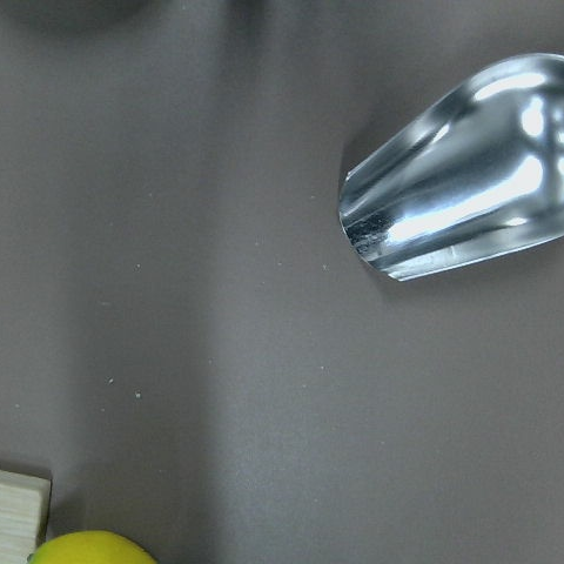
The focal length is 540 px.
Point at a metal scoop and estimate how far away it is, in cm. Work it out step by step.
Pixel: (501, 169)
Opposite edges: (454, 89), (509, 252)
Span in pixels = sqrt((509 - 454)^2 + (252 - 89)^2) = 172 px
True span ≈ 9.3 cm
Distance from the camera = focal length * true span / span in pixels = 540 * 9.3 / 172 = 29.2 cm
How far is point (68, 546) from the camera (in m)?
0.324
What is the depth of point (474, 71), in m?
0.319
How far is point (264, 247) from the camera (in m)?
0.335
